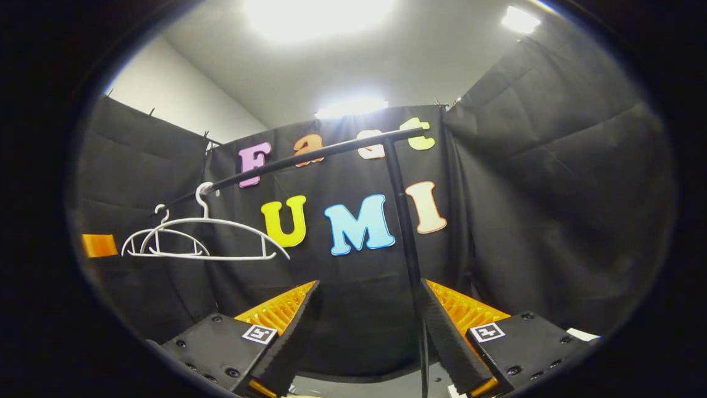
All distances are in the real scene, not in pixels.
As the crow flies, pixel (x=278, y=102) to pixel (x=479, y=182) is 11.2 ft.
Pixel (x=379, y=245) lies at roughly 3.2 ft from the camera.
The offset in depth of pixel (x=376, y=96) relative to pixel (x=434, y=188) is 6.3 ft.
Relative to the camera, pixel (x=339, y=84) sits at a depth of 8.5 ft.
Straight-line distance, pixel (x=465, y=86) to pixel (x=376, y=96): 5.0 ft.
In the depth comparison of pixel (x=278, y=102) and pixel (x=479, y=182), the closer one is pixel (x=479, y=182).
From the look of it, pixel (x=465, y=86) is 7.7 ft from the camera.
